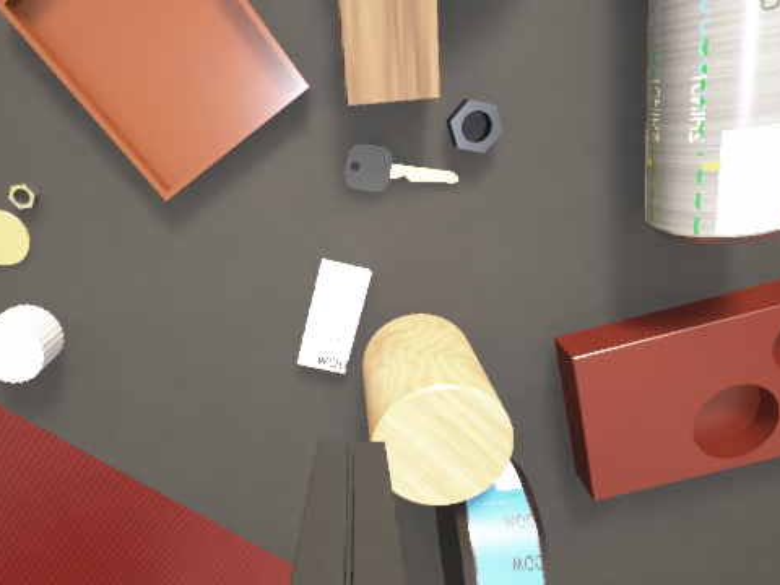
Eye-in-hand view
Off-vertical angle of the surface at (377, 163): 90°
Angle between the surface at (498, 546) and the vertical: 44°
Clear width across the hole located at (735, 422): 1.6 inches
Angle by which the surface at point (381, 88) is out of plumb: 90°
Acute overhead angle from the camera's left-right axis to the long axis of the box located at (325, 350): 75°
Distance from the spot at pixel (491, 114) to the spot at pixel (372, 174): 2.1 inches
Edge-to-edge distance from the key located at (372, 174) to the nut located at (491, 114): 0.4 inches
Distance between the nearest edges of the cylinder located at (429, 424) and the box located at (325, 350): 0.3 inches
